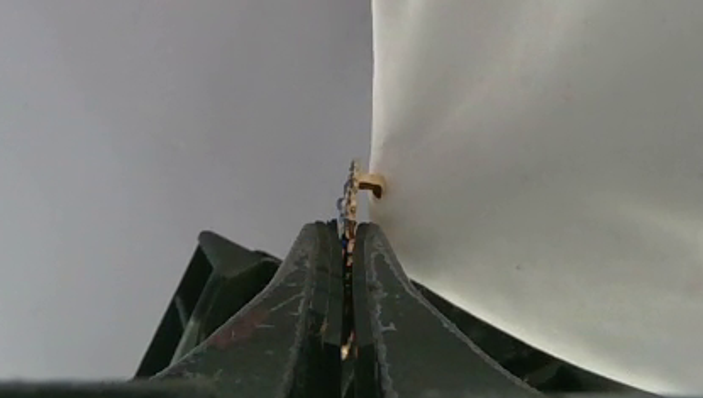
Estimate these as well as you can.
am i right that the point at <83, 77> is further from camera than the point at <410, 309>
Yes
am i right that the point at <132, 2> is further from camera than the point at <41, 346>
No
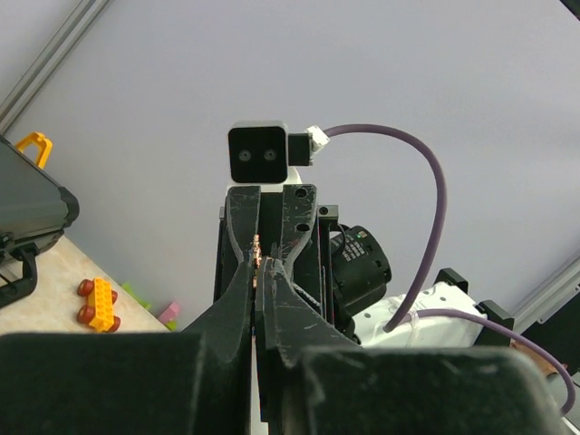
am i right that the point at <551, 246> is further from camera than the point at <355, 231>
Yes
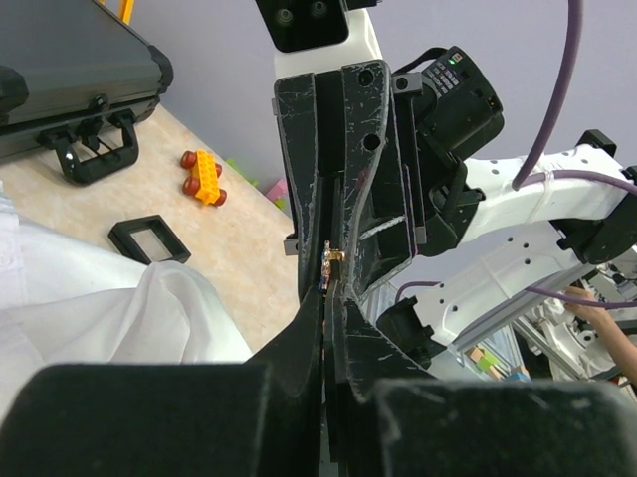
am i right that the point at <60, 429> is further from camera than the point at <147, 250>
No
